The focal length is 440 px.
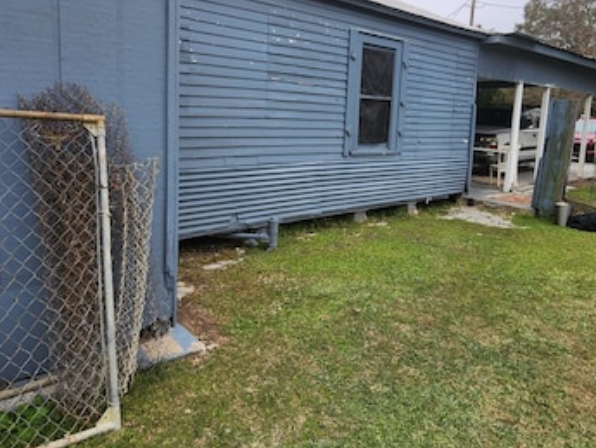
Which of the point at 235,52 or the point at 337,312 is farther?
the point at 235,52

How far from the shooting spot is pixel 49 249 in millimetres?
2027

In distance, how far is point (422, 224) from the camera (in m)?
5.96

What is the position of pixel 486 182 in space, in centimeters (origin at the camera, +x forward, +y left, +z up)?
(923, -396, 94)

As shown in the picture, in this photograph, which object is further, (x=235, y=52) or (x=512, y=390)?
(x=235, y=52)

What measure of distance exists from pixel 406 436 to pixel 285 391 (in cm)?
60

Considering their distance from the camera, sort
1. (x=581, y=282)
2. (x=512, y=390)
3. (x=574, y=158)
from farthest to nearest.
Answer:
(x=574, y=158) > (x=581, y=282) > (x=512, y=390)

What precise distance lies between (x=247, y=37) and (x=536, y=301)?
11.5 ft

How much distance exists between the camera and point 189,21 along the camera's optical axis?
3823 millimetres

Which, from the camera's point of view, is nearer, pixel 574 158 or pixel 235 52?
pixel 235 52

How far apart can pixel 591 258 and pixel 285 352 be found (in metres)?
3.77

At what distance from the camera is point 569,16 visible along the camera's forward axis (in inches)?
957

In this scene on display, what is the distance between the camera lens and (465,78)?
268 inches

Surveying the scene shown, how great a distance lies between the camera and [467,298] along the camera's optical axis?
11.6ft

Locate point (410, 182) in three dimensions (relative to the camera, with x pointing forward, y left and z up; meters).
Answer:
(6.46, -1.66, 0.66)

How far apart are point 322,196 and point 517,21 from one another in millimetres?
28639

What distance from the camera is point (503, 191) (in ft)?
26.7

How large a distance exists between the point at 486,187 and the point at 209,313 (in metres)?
6.96

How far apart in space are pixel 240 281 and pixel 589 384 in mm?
2424

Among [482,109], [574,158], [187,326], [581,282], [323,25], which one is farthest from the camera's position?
[574,158]

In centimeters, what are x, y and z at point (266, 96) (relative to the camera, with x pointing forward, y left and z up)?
(454, 33, 139)

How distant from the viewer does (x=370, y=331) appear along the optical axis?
9.63 feet

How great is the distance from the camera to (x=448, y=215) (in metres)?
6.56
